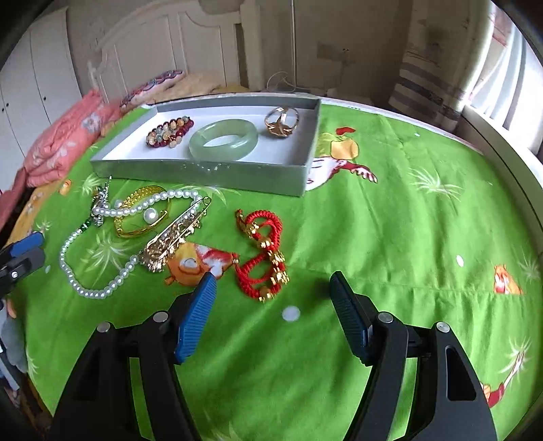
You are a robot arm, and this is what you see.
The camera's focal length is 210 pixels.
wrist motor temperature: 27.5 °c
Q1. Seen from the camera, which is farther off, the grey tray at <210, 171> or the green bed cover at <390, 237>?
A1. The grey tray.

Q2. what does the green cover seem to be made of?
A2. fabric

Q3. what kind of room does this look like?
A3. a bedroom

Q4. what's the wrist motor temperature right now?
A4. the wrist motor is at 27.5 °c.

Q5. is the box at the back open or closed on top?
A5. open

